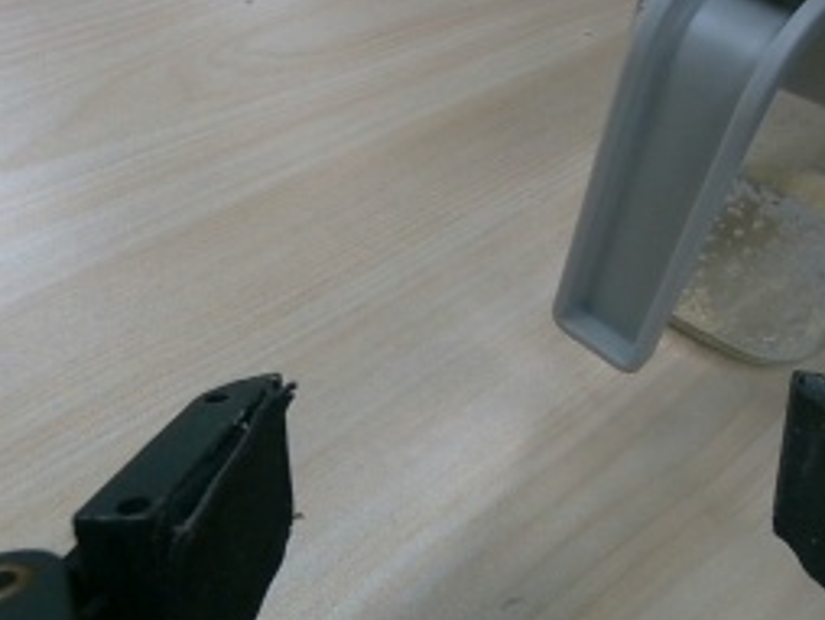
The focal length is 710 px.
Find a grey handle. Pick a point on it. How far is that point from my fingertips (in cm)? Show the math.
Where the fingertips would meet: pixel (541, 410), depth ≈ 11.4 cm
Grey handle: pixel (722, 34), depth ≈ 10.3 cm
Forward = object depth - fingertip depth = 10.3 - 11.4 = -1.1 cm
Right of the fingertips ≈ 2.6 cm
Down from the fingertips ≈ -5.6 cm
Total distance = √(forward² + right² + down²) = √((-1.1)² + 2.6² + (-5.6)²) = 6.3 cm
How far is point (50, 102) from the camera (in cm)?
21.3
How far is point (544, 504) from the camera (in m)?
0.147
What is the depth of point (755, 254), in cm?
15.1
